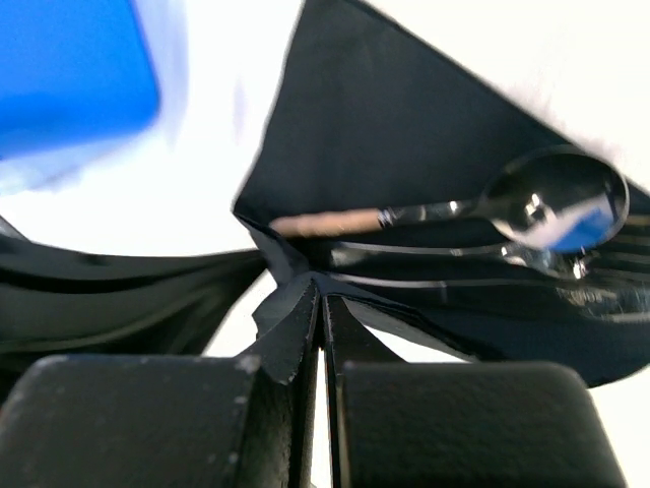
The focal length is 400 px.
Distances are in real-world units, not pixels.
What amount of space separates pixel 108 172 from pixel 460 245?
0.984 ft

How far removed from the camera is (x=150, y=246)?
33.3 cm

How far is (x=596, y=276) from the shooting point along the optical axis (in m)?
0.15

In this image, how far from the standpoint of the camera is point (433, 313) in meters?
0.20

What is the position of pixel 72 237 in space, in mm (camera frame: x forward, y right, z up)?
(420, -270, 6)

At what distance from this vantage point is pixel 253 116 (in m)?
0.23

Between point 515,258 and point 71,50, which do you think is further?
point 71,50

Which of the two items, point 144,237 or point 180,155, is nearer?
point 180,155

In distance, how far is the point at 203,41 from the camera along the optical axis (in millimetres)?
230

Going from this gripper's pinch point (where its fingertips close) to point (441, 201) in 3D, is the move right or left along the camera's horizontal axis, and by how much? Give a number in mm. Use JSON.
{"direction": "right", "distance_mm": 54}

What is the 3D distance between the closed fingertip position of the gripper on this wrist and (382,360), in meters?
0.07

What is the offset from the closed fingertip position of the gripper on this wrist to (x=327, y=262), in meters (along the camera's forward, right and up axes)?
(0.073, 0.003, 0.007)

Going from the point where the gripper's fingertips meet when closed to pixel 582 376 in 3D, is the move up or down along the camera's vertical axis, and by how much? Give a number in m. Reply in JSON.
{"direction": "down", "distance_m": 0.038}

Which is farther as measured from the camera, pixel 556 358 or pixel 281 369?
pixel 556 358

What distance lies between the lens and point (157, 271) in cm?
16.6

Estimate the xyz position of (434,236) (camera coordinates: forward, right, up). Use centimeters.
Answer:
(18.4, 5.0, 0.3)

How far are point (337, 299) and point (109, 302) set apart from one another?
85 millimetres

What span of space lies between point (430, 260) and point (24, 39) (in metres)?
0.23

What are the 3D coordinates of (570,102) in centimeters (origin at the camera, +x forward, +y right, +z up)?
(14.0, 8.6, 5.0)

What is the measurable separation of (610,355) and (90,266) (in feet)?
0.68

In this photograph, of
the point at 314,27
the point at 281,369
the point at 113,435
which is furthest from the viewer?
the point at 314,27

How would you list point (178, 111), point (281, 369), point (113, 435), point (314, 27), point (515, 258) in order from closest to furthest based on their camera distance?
point (113, 435) → point (281, 369) → point (515, 258) → point (314, 27) → point (178, 111)

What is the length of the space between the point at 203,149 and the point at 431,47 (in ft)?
0.52

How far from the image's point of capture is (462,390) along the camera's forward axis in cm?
3.2

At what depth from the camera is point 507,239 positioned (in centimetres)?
16.4

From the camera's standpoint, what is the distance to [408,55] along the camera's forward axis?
166 mm

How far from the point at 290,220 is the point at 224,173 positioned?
0.06 m
